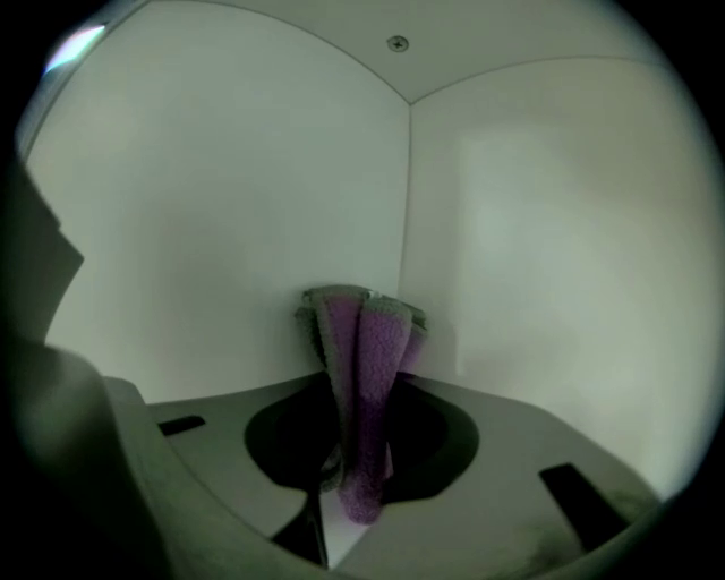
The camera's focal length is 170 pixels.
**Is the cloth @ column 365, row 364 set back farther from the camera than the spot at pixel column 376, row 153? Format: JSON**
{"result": false}

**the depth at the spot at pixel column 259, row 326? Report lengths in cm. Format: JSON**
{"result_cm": 7.4}

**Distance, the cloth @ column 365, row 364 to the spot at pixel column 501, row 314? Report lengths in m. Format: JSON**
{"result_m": 0.081}

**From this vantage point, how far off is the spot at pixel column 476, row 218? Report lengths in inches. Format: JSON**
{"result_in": 3.5}

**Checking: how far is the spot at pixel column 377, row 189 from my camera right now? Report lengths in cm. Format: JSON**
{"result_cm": 11.1}

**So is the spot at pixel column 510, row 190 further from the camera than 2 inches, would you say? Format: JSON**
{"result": true}

